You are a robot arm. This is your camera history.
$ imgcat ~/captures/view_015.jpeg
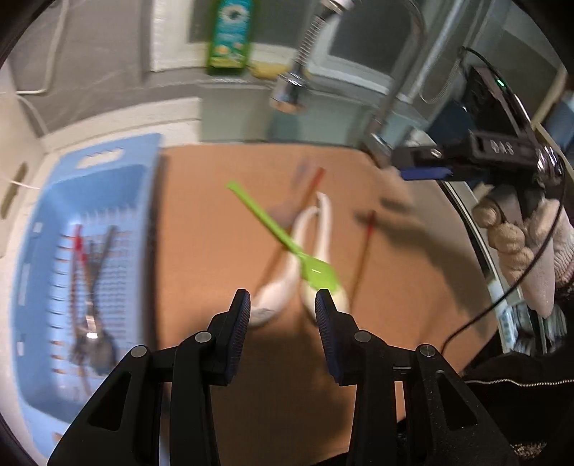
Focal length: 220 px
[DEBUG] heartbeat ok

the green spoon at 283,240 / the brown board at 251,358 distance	12.3 cm.
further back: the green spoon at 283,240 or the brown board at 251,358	The green spoon.
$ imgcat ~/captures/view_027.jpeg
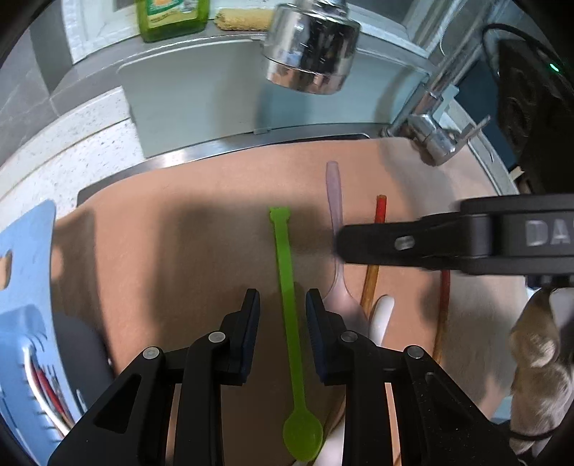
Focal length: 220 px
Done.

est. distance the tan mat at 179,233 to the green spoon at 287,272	7.9 cm.
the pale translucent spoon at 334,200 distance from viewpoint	16.8 cm.
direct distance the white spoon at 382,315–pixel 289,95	21.5 cm.
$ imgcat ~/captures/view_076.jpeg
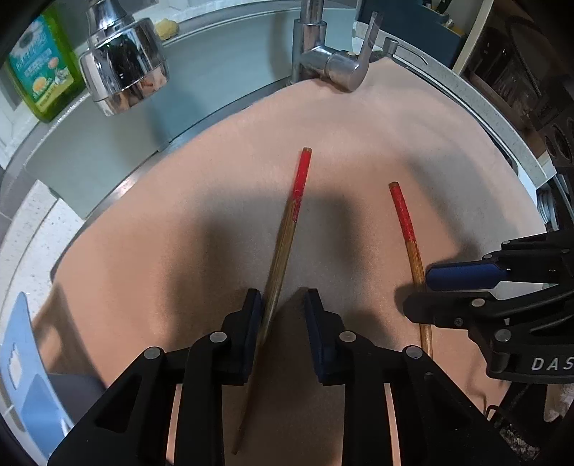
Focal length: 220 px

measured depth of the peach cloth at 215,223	14.9 cm.
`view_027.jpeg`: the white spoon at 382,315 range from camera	13.3 cm.
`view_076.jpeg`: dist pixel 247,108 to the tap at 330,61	10.4 cm.
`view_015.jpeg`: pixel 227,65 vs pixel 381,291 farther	Pixel 227,65.
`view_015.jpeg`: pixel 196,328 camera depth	18.3 cm.
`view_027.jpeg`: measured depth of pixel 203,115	17.7 cm.
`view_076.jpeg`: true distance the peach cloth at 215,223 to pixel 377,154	14.4 cm.
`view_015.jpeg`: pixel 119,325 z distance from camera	16.9 cm.
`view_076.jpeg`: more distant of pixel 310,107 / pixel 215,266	Pixel 310,107.
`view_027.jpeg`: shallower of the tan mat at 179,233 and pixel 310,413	Pixel 310,413.
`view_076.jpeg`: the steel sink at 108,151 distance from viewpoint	15.5 cm.
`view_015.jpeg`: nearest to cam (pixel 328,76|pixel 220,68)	Pixel 220,68.
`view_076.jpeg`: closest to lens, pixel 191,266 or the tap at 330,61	Pixel 191,266.
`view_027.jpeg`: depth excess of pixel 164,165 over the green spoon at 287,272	5.2 cm.
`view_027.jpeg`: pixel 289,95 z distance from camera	19.2 cm.
